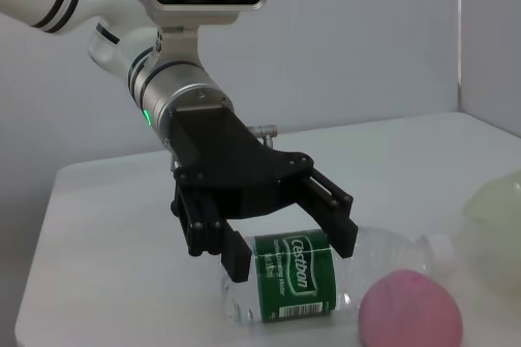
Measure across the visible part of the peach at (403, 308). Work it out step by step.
Real size ≈ 6.5 cm
Endpoints: (360, 308), (458, 308)
Size in the image = 458 - 360 = 98 px
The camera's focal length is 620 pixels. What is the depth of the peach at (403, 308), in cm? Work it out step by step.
Depth = focal length * real size / size in the image = 620 * 6.5 / 98 = 41.1 cm
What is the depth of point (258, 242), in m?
0.469
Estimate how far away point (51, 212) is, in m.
0.687
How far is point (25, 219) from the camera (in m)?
0.859
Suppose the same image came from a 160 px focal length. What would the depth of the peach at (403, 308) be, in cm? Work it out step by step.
Depth = focal length * real size / size in the image = 160 * 6.5 / 98 = 10.6 cm
